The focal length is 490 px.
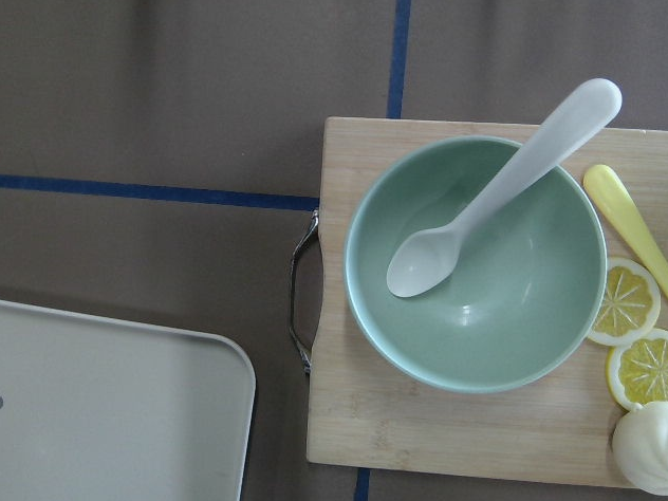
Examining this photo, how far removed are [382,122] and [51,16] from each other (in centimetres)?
25.6

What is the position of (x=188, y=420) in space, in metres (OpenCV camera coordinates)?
(-0.106, 0.124, 0.359)

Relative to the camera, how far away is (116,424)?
1.192 ft

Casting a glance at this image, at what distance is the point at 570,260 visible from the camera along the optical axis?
26.9 centimetres

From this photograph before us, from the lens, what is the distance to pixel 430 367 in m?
0.274

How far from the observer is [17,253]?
1.200 feet

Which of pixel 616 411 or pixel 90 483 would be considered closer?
pixel 616 411

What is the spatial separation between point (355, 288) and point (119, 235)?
0.193m

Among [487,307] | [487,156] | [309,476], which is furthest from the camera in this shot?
[309,476]

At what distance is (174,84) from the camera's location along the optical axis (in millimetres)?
353

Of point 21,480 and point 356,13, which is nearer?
point 356,13

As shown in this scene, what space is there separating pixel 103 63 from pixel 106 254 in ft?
0.456

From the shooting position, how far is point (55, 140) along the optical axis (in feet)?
1.183

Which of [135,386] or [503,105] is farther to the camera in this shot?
[135,386]

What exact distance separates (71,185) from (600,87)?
346mm

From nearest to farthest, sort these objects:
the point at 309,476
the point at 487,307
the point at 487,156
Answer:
the point at 487,156, the point at 487,307, the point at 309,476

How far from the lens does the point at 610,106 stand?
0.737 ft

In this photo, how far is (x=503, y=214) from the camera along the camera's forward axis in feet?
0.947

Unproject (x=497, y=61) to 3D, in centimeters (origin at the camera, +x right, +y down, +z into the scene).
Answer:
(11.3, -13.1, 33.7)

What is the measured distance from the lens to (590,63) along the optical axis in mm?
333

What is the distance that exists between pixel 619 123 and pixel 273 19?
0.252m

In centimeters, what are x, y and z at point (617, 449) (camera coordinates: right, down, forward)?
(18.4, 12.9, 31.6)

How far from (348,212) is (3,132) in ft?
0.869
